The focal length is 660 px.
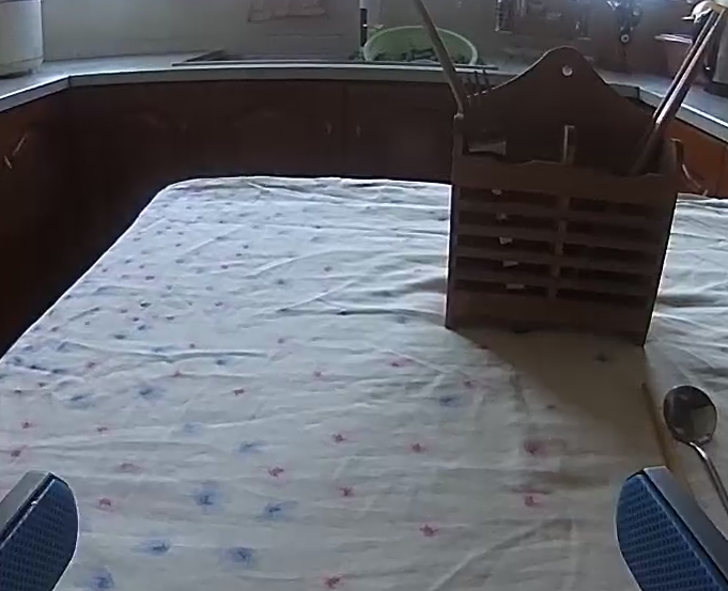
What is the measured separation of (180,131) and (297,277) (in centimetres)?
117.0

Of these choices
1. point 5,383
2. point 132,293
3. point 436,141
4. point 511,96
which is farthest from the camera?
point 436,141

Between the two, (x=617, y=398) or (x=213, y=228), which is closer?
(x=617, y=398)

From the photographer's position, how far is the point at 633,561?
0.337 feet

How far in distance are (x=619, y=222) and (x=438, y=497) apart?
0.696 feet

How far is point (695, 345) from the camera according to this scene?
41.5 cm

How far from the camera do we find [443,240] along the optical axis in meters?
0.576

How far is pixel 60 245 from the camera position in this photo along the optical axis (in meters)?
1.554

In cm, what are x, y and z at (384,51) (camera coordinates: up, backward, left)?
(67.6, -175.0, -5.9)

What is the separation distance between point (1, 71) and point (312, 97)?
0.858 m

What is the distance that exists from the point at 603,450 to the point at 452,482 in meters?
0.085

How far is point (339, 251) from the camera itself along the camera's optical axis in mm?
549

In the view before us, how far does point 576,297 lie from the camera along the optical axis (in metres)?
0.418

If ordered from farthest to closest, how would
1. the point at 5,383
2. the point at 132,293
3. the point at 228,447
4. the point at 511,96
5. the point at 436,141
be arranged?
1. the point at 436,141
2. the point at 132,293
3. the point at 511,96
4. the point at 5,383
5. the point at 228,447

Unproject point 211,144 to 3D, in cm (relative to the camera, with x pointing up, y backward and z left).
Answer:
(36.6, -154.5, 37.0)

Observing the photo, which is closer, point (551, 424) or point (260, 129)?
point (551, 424)

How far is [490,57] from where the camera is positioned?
1728 millimetres

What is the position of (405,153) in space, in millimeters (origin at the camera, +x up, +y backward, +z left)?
(336, -1541, -100)

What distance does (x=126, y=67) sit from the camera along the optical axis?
62.13 inches

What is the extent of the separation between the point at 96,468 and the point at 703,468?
304mm

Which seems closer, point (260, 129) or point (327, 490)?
point (327, 490)

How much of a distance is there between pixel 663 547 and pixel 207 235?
53.2 cm

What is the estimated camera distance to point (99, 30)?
197.3 cm
